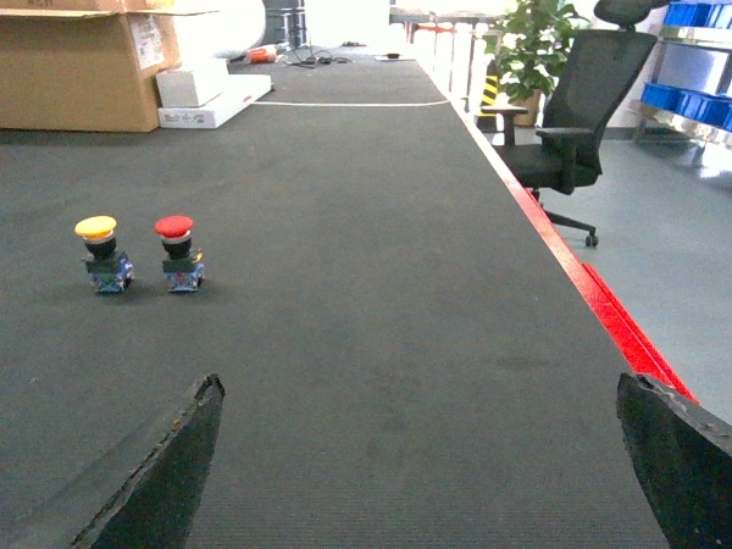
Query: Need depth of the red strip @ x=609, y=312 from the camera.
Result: Close to 20 in.
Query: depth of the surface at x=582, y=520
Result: Roughly 12 in from the viewpoint.
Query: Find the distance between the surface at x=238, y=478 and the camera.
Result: 13 in.
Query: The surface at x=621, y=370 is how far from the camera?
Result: Around 17 in.
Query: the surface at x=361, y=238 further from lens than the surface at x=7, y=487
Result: Yes
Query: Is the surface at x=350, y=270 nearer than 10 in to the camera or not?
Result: No
